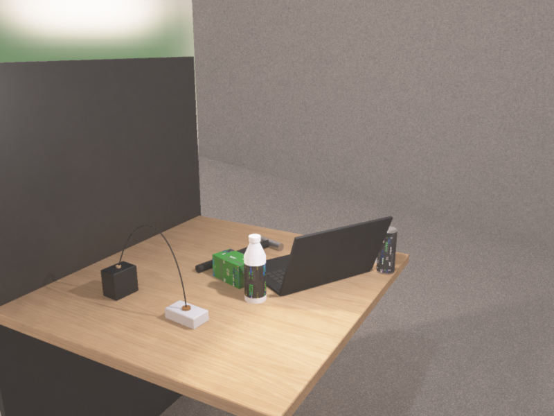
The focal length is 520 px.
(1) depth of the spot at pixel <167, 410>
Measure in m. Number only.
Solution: 2.0
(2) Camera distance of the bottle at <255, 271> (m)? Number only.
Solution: 1.3
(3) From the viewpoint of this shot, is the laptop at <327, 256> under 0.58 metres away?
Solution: No.
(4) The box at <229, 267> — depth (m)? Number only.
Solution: 1.4
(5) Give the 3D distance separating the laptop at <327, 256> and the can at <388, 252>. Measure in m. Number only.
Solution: 0.2
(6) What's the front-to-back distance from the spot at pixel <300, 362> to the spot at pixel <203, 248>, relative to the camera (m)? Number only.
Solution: 0.6
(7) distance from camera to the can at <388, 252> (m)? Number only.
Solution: 1.5
